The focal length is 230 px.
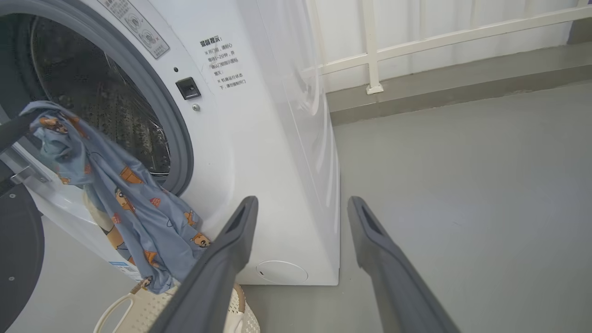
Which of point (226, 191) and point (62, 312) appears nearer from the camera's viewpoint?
point (226, 191)

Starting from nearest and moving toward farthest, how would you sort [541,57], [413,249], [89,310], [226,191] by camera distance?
[226,191] < [413,249] < [89,310] < [541,57]

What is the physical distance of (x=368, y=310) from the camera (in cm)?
39.2

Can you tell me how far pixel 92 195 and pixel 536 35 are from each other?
1327 mm

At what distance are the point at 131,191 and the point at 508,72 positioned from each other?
1.095 meters

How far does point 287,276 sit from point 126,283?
502 millimetres

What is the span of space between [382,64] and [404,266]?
3.197ft

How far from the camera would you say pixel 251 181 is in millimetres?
277

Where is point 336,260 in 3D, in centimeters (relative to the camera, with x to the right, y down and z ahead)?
(7.8, 18.0, 42.9)

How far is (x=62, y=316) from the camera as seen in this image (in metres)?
0.581

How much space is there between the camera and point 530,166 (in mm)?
510

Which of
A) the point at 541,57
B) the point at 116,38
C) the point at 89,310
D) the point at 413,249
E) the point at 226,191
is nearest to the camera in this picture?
the point at 116,38

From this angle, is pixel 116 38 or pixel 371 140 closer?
pixel 116 38

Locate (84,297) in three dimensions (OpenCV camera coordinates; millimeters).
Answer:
(-599, 376, 610)

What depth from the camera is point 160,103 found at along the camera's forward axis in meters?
0.251

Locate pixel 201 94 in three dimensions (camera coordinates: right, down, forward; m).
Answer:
(-0.098, -0.074, 0.236)

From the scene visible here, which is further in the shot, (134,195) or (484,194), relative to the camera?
(484,194)

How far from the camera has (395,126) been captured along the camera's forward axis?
794mm

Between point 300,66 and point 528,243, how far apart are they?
50.6 cm

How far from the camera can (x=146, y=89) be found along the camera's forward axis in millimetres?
242

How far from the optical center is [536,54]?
76.8 cm

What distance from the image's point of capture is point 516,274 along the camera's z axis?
361 mm

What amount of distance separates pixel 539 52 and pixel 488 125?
0.445 metres
